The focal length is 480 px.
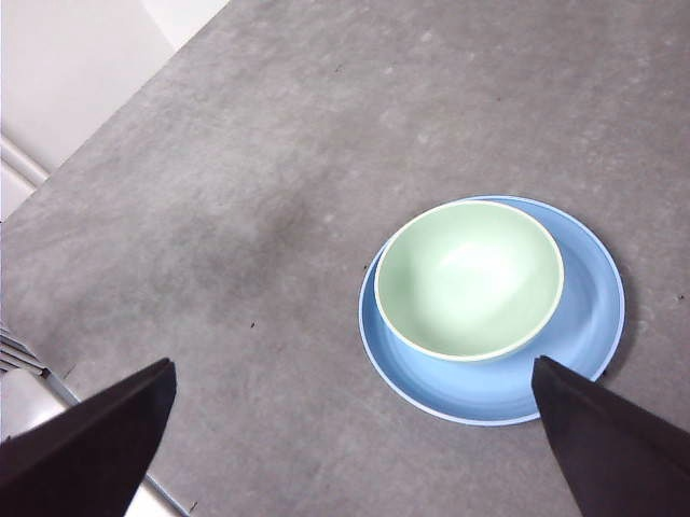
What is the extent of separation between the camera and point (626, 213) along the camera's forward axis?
1.364 feet

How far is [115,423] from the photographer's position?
0.318 ft

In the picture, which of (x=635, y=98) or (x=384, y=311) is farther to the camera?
(x=635, y=98)

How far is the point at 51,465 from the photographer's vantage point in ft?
0.261

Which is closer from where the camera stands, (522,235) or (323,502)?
(323,502)

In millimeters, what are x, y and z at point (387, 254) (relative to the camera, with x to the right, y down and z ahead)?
(28, -2, 402)

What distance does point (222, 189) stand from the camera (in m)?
0.603

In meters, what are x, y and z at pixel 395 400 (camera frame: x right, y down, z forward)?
(0.033, 0.115, 0.390)

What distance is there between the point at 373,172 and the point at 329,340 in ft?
0.657

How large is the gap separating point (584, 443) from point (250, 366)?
1.256 feet

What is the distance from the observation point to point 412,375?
389 mm

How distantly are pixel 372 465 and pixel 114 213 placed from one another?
0.479 meters

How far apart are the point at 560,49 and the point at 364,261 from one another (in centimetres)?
33.2

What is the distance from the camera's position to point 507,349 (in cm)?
35.0

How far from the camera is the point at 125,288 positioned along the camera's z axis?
559 millimetres

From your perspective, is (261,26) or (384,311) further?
(261,26)

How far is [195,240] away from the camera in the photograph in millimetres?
565

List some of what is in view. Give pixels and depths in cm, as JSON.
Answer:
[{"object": "bowl", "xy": [469, 278], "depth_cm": 42.5}, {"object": "plate", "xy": [597, 313], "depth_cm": 36.8}]
